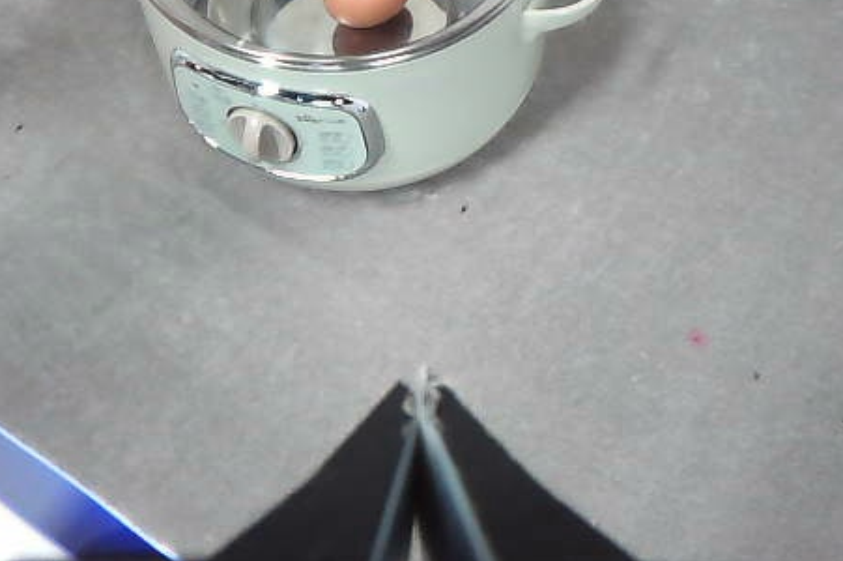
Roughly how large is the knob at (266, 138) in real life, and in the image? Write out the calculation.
Physical size: about 4.0 cm
Edge pixels: (226, 119), (295, 153)
Apparent size = sqrt((295 - 226)^2 + (153 - 119)^2) = 77 px
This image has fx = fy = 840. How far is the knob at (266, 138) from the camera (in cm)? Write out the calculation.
Depth = focal length * physical size / apparent size = 840 * 4.0 / 77 = 43.6 cm
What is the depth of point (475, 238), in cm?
51.9
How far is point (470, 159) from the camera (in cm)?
54.5
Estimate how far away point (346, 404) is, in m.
0.472
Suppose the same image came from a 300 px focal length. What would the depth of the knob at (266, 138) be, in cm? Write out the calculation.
Depth = focal length * physical size / apparent size = 300 * 4.0 / 77 = 15.6 cm
